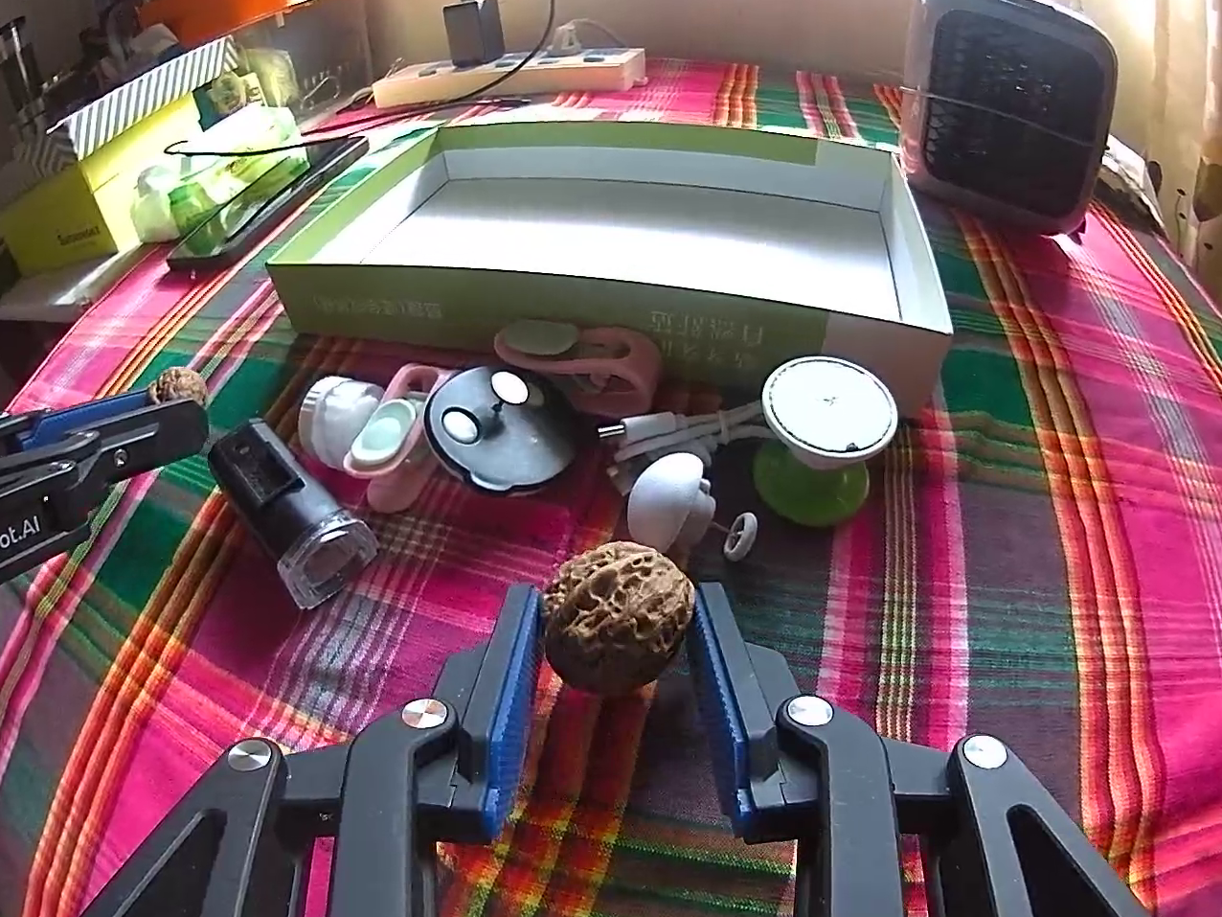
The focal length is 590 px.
In image pixel coordinates, with x growing rightward, does the black disc have a smaller x value than the black cylinder at (293, 510)? Answer: no
If the black cylinder at (293, 510) were moved slightly leftward in the frame, would it get farther from the black disc in the image? Answer: yes
Turn this picture through a full turn: is the white-and-green stand at (825, 424) then on the left or right of it? Answer: right
